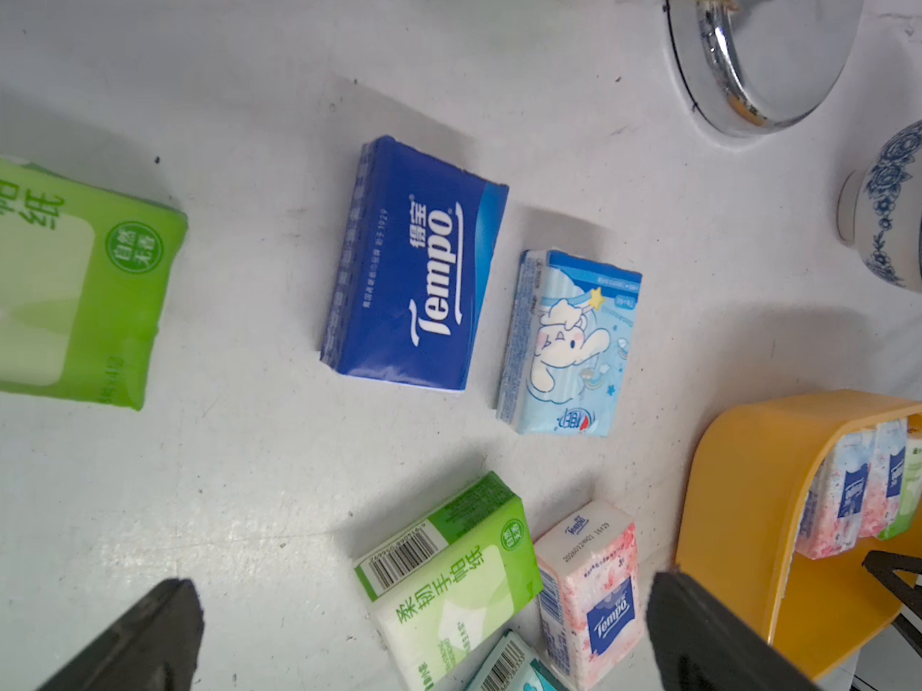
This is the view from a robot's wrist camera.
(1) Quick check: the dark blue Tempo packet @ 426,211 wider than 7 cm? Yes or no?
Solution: no
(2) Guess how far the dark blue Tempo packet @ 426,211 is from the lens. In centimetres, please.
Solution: 15.7
